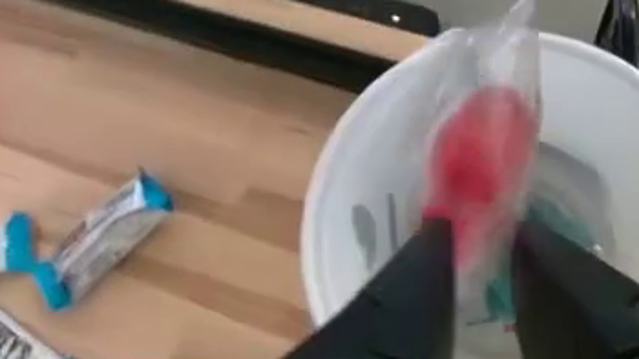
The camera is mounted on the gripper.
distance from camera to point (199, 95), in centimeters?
About 37.5 cm from the camera.

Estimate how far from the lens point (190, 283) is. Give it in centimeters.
Around 35.5 cm.

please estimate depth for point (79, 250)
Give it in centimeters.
About 35.7 cm from the camera.

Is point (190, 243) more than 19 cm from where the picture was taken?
Yes.

